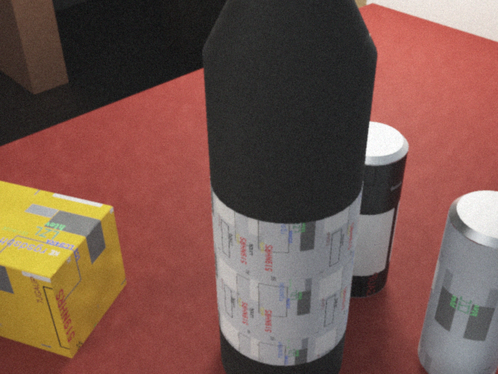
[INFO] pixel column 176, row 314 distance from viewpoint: 48 cm
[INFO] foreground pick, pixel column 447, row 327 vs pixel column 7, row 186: Pixel column 447, row 327
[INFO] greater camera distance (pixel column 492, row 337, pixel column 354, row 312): Pixel column 354, row 312
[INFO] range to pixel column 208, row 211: 58 cm
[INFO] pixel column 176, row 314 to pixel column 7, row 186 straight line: 16 cm
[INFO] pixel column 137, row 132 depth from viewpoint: 70 cm
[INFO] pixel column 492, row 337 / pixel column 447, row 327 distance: 3 cm
